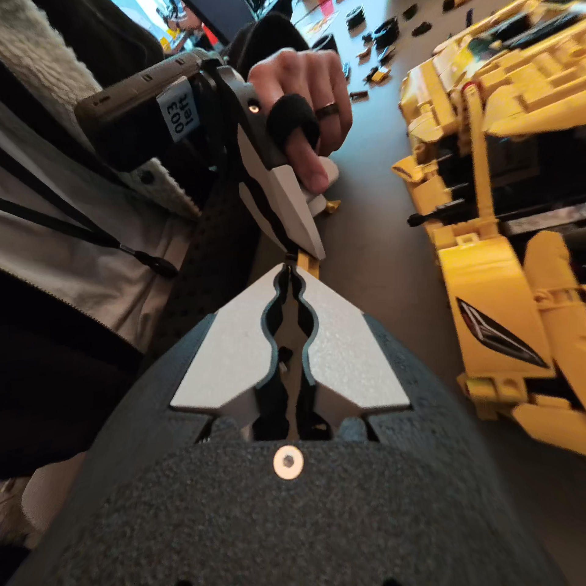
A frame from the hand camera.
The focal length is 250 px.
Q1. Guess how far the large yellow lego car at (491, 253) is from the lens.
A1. 0.099 meters.

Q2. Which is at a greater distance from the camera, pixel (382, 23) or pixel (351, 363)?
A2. Pixel (382, 23).

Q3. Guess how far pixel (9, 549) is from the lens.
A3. 0.214 meters.

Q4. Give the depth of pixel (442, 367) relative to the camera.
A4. 0.131 meters.

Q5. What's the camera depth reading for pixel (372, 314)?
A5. 0.164 meters.

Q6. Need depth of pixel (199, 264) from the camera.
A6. 0.269 meters.

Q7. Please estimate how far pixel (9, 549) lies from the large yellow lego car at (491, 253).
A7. 0.420 meters.

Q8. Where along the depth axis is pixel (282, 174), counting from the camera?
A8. 0.153 meters.

